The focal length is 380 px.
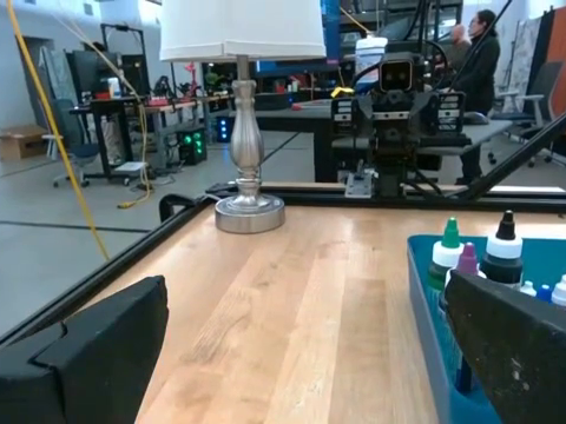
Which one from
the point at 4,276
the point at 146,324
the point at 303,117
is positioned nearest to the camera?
the point at 146,324

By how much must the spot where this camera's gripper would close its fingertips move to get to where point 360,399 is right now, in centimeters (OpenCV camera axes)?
(5.5, 12.9, 19.2)

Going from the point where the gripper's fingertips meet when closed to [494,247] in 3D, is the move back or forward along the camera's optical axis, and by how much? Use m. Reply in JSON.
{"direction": "forward", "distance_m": 0.240}

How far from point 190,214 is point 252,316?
1.189 feet

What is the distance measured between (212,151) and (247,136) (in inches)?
195.99

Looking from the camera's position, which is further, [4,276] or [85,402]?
[4,276]

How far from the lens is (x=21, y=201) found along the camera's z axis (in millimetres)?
3866

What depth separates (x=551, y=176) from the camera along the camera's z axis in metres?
3.354

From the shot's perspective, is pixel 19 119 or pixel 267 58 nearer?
pixel 267 58

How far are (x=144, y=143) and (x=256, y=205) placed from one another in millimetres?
4068

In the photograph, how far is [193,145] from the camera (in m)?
4.795

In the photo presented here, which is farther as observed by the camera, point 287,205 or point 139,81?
point 139,81

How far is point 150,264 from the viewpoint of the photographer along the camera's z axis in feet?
1.790

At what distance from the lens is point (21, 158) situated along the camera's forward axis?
5.235 meters

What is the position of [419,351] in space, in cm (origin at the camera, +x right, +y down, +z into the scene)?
(12.6, 13.0, 35.7)

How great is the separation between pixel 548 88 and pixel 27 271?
174.65 inches

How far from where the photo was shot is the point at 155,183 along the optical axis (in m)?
4.115

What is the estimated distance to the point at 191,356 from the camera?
355mm

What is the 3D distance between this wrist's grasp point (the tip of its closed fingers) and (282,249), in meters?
0.473

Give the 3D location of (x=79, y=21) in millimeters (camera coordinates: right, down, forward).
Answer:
(-2651, -2478, 4847)

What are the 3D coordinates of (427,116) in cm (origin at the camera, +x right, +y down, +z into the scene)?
(20.0, -13.3, 53.8)

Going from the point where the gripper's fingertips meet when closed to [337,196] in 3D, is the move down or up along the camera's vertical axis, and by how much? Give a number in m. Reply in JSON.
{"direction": "up", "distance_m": 0.052}

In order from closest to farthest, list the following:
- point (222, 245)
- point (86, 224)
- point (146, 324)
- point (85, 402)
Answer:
point (85, 402), point (146, 324), point (222, 245), point (86, 224)

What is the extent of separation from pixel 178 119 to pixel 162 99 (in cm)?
51.6

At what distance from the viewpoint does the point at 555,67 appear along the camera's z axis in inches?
133.11

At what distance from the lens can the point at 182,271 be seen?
1.715ft

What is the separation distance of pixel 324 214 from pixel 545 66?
12.491 ft
